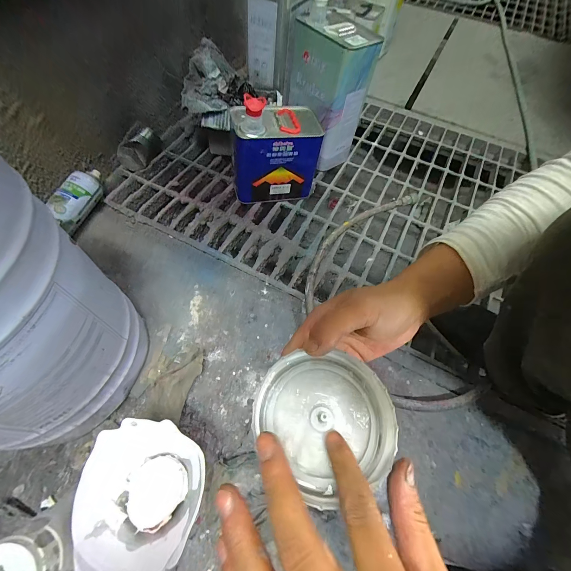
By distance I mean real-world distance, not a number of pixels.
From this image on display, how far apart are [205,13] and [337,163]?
0.653m

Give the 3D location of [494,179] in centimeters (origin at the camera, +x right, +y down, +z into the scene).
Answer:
(59.4, -30.2, 78.5)

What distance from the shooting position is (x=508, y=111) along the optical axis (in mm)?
1085

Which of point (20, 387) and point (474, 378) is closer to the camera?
point (20, 387)

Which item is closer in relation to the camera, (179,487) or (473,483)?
(179,487)

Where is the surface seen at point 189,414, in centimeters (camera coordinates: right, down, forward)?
(-15.3, 20.5, 44.1)

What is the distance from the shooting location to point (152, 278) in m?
0.558

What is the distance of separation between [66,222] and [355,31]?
675 millimetres

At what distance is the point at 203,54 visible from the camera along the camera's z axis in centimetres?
59.0

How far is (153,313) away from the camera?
52.6 centimetres

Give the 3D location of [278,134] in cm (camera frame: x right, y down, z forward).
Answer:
(-1.2, -28.7, 52.6)

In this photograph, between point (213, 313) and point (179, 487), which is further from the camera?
point (213, 313)

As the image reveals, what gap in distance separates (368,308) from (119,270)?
53.0cm

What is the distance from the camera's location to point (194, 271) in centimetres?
56.9

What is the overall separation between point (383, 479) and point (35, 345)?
1.032 feet

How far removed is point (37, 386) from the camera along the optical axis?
0.925 feet

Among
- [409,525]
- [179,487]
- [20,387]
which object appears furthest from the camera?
[179,487]

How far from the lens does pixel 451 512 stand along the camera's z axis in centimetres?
39.8

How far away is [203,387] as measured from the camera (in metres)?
0.459

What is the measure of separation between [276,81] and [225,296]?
0.515 metres

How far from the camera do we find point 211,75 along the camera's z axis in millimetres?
600

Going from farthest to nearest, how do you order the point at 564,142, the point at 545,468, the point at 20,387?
1. the point at 564,142
2. the point at 545,468
3. the point at 20,387

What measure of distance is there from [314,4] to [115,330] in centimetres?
70.0
